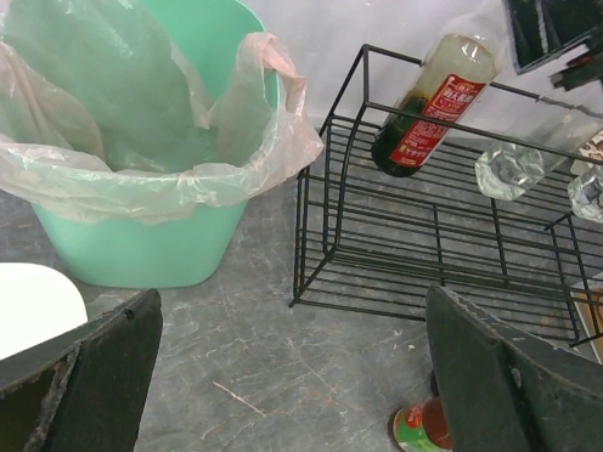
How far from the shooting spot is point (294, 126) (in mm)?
389

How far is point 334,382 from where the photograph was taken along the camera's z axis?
563 mm

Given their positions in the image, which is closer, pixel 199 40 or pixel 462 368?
pixel 462 368

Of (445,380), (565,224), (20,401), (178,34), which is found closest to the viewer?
(20,401)

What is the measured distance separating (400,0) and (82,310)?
0.522 metres

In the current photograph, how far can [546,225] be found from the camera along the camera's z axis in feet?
2.574

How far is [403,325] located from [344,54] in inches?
15.05

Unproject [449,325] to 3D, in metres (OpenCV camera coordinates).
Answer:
(0.039, 0.026, 0.127)

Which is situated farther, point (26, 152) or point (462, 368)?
point (26, 152)

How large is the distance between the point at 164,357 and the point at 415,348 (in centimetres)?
31.3

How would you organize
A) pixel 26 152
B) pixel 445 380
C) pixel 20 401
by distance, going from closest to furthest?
pixel 20 401, pixel 445 380, pixel 26 152

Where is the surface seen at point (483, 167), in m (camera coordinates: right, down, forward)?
(0.220, -0.071, 0.578)

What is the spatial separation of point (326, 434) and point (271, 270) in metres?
0.207

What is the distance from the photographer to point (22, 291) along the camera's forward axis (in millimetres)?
458

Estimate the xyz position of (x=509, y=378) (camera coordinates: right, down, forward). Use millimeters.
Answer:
(40, 29, 90)

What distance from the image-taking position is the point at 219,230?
446 millimetres

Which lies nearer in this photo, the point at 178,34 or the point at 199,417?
the point at 178,34

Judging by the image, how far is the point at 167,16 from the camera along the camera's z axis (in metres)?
0.449

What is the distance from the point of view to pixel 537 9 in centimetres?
33.4

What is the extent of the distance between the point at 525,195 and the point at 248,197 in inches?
24.31

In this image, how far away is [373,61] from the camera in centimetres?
69.5

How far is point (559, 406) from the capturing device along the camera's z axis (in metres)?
0.073

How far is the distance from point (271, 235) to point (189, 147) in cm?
16.4
